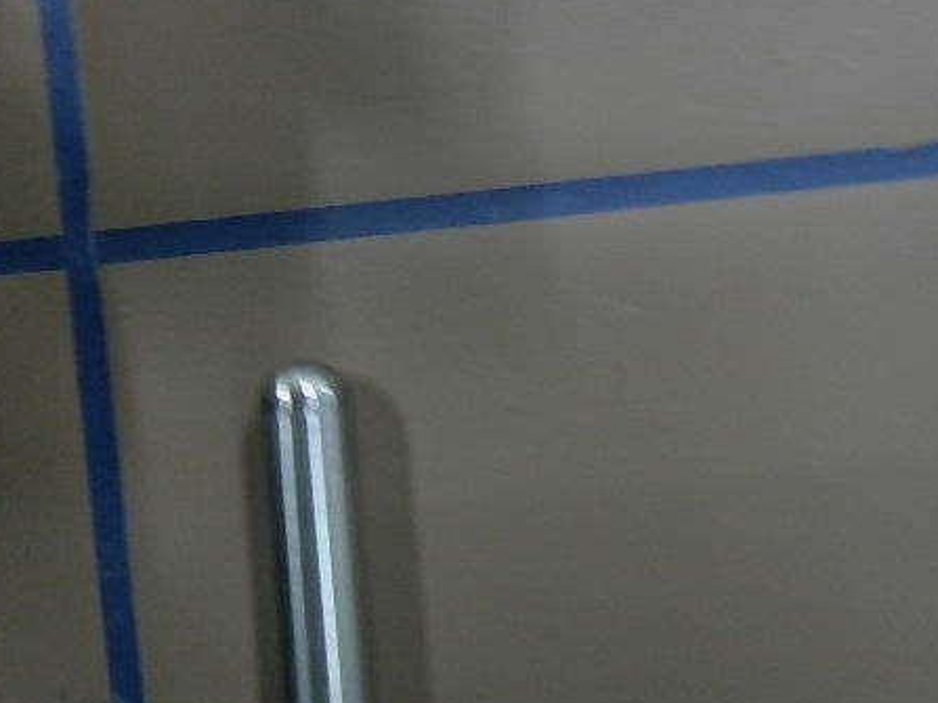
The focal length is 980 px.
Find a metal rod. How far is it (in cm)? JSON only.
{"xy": [305, 408], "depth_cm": 26.0}
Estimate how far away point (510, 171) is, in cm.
27.4
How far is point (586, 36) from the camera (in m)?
0.273
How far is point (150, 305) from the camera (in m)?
0.279
